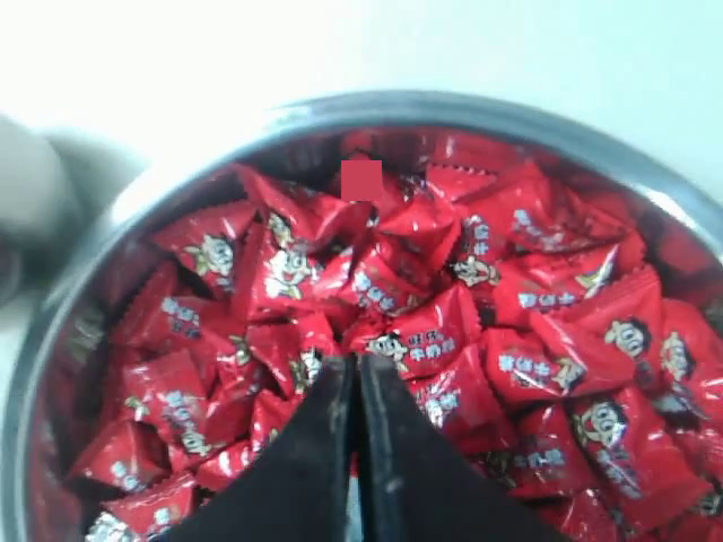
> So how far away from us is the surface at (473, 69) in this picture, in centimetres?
16.6 centimetres.
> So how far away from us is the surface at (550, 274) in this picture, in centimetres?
14.9 centimetres.
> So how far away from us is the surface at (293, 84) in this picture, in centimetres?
17.6 centimetres.
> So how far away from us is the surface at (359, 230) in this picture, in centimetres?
15.4 centimetres.
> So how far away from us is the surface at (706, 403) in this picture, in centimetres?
14.1 centimetres.
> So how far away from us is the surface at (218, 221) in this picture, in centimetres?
15.9 centimetres.
